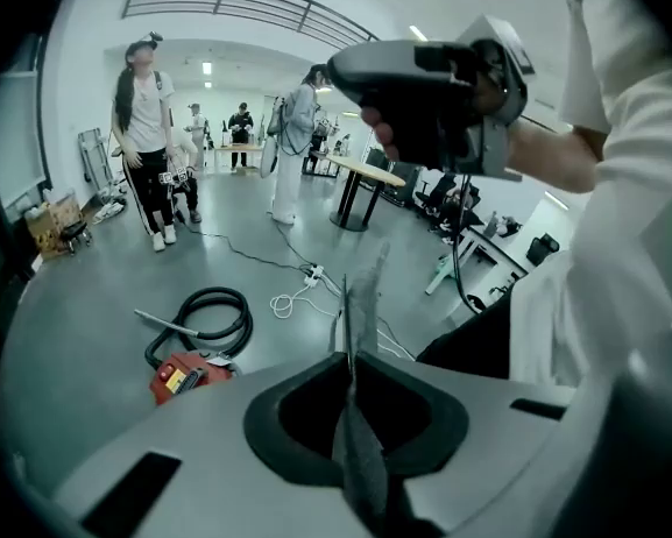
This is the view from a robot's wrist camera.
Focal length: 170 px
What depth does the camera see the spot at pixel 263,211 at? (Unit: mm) 2063 millimetres.
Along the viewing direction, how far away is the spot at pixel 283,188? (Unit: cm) 175.7 centimetres.
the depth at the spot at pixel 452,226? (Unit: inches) 117.8 inches.
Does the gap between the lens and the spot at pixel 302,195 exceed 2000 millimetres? Yes.
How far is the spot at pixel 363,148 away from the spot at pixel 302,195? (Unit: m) 2.569 metres.
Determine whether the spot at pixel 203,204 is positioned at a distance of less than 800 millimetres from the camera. No.
